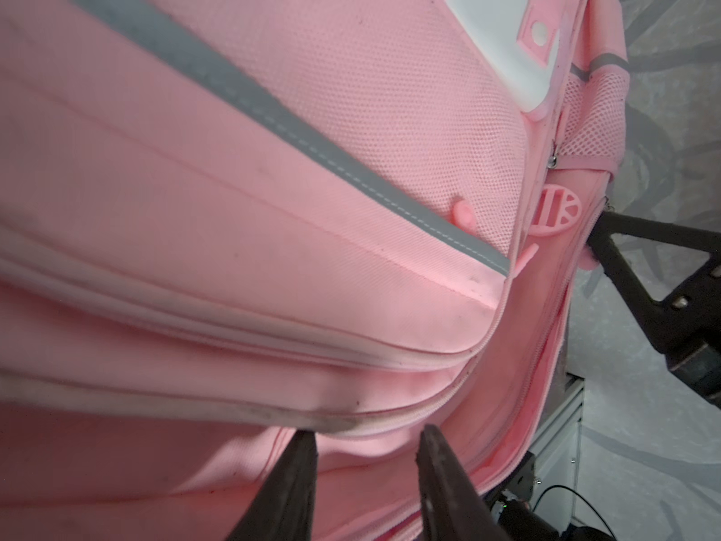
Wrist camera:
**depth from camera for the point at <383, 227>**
9.7 centimeters.

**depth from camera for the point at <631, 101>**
44.5 centimeters.

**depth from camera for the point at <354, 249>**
9.3 centimeters.

